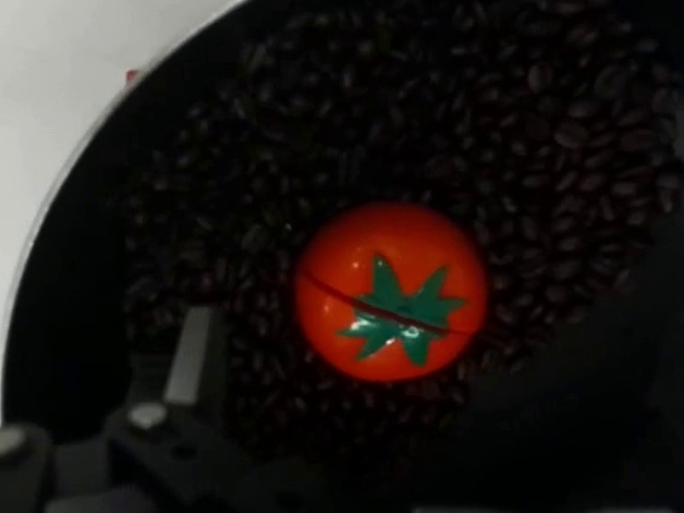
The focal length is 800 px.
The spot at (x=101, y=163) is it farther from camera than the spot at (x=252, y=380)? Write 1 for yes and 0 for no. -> 0
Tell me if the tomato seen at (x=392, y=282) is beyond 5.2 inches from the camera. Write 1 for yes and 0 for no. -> 1
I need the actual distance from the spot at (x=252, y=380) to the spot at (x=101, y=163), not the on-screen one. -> 4.5 inches.
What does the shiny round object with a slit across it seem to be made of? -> It seems to be made of glossy plastic.
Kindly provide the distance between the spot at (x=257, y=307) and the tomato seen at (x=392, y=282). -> 2.4 inches.
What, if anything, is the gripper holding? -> The gripper doesn't appear to be holding anything.
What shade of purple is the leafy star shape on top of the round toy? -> It's green, not purple.
